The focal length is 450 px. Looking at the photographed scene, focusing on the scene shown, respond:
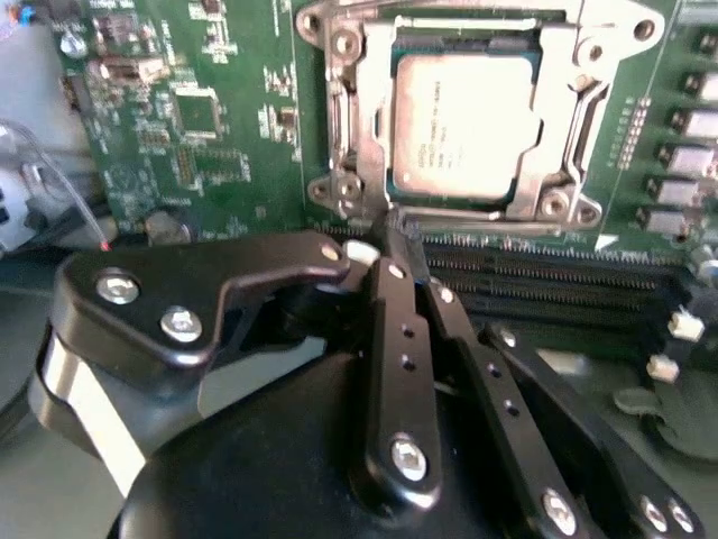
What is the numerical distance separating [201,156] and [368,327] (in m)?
0.110

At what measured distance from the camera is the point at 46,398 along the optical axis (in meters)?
0.080

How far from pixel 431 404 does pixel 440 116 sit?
9.2 centimetres

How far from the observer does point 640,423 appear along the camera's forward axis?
0.528 ft

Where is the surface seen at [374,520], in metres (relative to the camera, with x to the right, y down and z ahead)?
(0.002, 0.035, 0.060)

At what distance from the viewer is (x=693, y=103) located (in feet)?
0.409

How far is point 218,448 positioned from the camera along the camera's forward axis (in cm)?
6.1

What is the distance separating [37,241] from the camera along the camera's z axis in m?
0.225

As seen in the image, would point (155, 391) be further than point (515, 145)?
No

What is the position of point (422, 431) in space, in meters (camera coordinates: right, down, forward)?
(0.010, 0.026, 0.069)

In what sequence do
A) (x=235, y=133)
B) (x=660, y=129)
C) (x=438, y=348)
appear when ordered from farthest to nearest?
(x=235, y=133)
(x=660, y=129)
(x=438, y=348)

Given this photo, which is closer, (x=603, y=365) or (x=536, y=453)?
(x=536, y=453)

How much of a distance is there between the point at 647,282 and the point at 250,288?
14.2cm

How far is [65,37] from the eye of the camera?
0.153m

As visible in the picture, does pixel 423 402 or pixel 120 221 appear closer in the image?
pixel 423 402

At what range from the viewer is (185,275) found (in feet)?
0.274

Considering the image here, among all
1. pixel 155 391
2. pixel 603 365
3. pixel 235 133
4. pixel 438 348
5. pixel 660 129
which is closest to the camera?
pixel 155 391

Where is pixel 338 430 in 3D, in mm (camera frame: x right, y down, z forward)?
(-3, 27, 72)

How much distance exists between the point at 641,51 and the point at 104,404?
153 millimetres

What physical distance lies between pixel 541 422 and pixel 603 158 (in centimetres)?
8.8

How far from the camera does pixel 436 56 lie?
4.99 inches

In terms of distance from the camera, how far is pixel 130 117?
16.6 centimetres

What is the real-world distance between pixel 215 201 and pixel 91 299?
4.53 inches
